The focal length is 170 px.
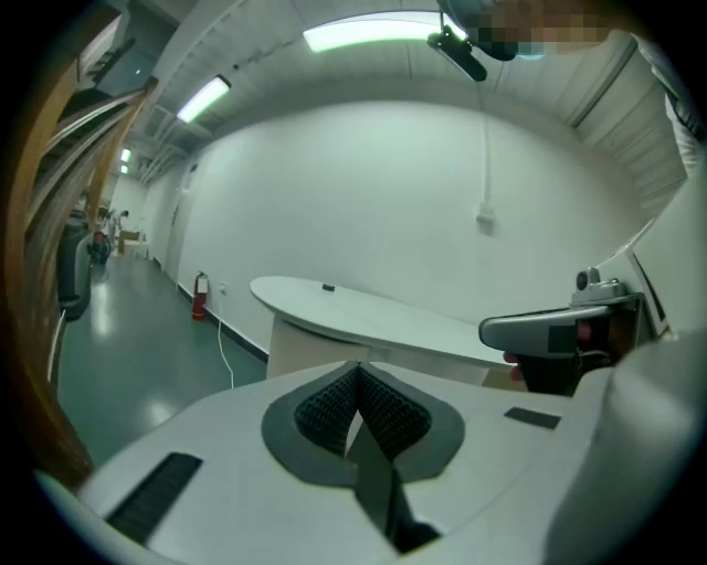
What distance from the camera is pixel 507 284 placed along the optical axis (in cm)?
68.1

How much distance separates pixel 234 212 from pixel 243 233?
0.275 meters

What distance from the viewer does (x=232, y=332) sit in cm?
117.0

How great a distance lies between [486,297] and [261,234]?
1.468 m

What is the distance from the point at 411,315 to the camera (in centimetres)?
58.3

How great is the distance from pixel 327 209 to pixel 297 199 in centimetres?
25.3

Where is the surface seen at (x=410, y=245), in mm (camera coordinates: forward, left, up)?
(825, -280, 186)

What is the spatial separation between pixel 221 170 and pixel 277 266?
150.2cm

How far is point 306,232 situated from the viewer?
0.992 meters

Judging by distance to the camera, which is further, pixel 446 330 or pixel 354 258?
pixel 354 258

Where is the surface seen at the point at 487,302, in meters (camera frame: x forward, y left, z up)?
(0.712, -0.664, -0.108)

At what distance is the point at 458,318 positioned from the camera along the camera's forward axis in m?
0.754

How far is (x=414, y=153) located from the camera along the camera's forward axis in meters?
0.811

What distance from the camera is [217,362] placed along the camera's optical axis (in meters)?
0.865

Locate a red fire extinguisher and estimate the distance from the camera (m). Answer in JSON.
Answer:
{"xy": [201, 295], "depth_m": 1.190}

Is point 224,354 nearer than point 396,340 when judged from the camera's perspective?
No

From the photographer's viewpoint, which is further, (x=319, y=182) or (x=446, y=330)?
(x=319, y=182)

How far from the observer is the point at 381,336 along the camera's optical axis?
297 mm
